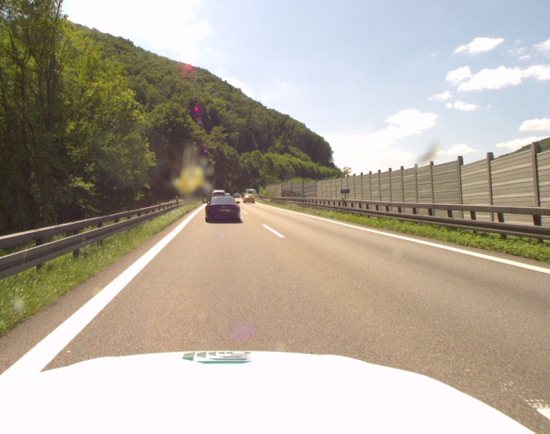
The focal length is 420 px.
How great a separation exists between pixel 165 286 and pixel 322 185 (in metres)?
45.7

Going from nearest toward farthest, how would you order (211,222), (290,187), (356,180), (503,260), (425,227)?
(503,260), (425,227), (211,222), (356,180), (290,187)

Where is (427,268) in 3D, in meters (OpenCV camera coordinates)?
(2.94, 1.00, 9.10)

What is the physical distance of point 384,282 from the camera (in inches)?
300

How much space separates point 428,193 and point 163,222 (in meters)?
16.6

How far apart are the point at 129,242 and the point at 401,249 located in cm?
753

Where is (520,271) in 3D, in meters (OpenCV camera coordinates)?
(4.52, 0.98, 8.89)

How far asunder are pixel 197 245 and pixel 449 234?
8.00 meters

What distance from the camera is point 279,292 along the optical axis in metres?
6.59

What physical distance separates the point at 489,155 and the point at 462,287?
45.5ft

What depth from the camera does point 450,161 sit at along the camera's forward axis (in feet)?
79.6

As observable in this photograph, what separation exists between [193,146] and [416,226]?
5820 cm

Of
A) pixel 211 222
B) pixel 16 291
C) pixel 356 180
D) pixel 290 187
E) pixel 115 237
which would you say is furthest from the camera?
pixel 290 187

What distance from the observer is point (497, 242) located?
12.3 meters

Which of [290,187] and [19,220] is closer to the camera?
[19,220]

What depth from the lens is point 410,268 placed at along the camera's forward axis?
29.7 feet

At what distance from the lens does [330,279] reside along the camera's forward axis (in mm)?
7787

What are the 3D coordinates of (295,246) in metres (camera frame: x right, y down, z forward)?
(0.49, 0.83, 12.60)

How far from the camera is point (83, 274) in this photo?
7265 mm

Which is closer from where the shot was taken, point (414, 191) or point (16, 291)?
point (16, 291)

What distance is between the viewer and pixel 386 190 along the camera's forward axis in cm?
3306

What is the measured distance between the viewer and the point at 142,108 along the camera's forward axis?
1133 inches

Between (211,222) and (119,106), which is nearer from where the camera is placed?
(211,222)
